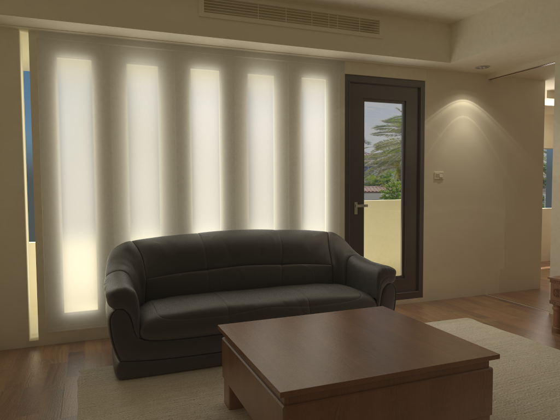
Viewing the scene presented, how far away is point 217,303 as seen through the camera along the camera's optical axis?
3593mm

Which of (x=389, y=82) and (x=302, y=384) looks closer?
(x=302, y=384)

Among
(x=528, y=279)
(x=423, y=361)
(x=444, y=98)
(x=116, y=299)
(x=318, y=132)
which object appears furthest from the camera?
(x=528, y=279)

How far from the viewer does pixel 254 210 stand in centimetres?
467

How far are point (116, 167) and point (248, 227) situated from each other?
51.7 inches

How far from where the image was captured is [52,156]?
4.01 m

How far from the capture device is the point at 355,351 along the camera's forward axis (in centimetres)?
248

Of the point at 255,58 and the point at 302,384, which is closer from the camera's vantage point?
the point at 302,384

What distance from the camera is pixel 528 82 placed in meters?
5.91

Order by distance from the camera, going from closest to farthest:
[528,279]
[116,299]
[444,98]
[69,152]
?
[116,299], [69,152], [444,98], [528,279]

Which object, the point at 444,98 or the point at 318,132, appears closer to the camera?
the point at 318,132

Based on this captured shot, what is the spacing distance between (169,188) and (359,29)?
249 centimetres

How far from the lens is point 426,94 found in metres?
5.37

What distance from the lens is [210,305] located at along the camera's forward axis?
11.7 ft

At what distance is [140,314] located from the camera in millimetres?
3491

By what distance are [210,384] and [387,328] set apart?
1.25 metres

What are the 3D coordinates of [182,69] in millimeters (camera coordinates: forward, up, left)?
(4358, 1261, 877)

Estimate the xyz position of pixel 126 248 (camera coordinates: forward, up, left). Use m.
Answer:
(3.99, -0.31, 1.27)

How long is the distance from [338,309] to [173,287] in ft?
4.45

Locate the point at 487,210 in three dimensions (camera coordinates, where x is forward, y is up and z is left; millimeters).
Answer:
(5771, -10, -2470)

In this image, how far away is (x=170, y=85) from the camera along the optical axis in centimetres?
433

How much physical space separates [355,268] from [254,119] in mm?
1693

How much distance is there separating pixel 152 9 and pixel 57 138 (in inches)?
52.1
